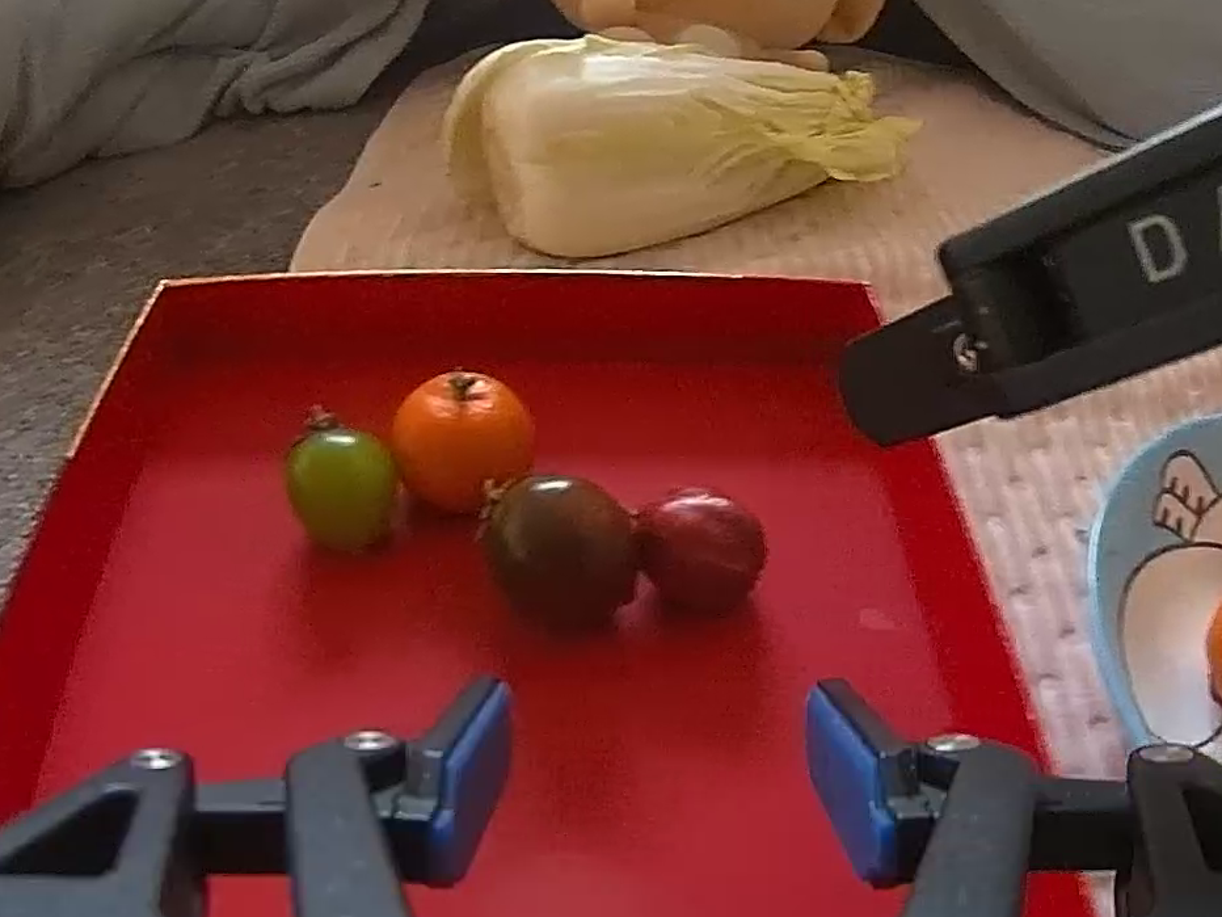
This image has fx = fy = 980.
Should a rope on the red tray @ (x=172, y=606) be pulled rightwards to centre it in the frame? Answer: yes
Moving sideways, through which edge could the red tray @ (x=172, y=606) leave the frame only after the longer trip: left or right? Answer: right
